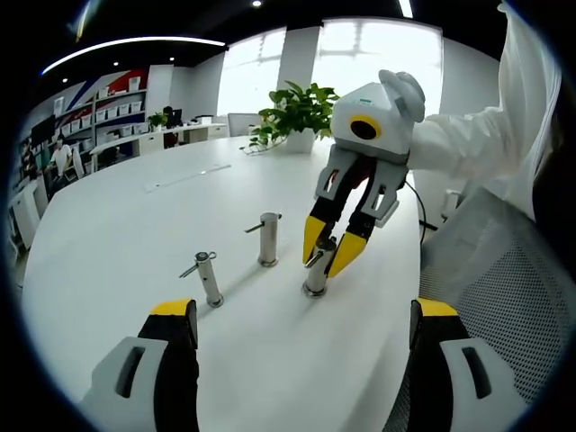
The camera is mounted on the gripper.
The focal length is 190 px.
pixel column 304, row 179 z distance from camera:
53.2 cm
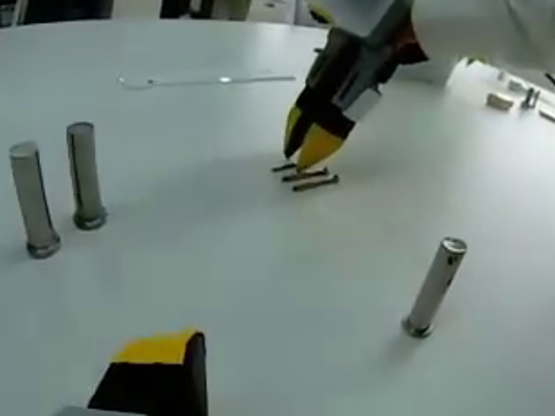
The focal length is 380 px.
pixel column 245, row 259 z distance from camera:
23.9 cm
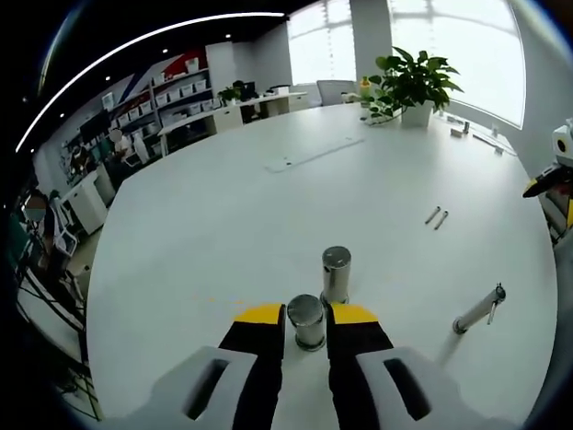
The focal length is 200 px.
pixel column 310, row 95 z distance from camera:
336.3 cm
